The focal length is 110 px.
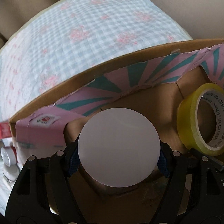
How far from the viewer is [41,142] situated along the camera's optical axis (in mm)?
118

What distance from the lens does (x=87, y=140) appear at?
7.8cm

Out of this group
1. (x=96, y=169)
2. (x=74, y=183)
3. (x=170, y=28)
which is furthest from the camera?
(x=170, y=28)

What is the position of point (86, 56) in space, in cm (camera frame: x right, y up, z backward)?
(-5.0, 10.2, -17.5)

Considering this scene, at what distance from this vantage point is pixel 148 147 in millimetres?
76

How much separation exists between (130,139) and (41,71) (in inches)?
8.92

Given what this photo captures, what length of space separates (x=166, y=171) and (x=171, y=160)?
0.010 meters

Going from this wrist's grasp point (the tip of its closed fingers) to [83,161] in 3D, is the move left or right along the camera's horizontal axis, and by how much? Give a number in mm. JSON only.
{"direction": "left", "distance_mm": 29}

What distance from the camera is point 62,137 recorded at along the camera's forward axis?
0.161 meters

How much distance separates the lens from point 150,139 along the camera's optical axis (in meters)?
0.078

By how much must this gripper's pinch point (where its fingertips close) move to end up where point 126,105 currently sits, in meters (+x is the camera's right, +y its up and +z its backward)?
(0.014, 0.037, -0.027)

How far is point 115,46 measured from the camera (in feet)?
0.563

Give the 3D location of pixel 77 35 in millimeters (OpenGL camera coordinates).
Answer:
(-79, 166, -182)

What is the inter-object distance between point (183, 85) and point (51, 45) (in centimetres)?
29.6

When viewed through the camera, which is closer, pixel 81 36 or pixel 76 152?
pixel 76 152

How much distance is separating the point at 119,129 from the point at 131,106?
0.083m

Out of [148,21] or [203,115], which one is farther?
[148,21]

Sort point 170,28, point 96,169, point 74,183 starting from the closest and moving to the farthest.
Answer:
point 96,169 → point 74,183 → point 170,28

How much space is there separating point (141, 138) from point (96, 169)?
0.135 feet

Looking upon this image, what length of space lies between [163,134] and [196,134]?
6.0 cm

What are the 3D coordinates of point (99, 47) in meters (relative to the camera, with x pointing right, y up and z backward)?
(-0.026, 0.121, -0.175)

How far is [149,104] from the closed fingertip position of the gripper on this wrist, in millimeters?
68

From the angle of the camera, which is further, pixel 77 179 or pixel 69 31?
pixel 69 31

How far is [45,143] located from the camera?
12.5cm

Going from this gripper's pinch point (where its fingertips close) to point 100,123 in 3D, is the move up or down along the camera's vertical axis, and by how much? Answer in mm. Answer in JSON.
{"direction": "up", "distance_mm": 19}

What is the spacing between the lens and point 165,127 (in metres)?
0.151

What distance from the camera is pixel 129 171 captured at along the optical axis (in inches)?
2.68
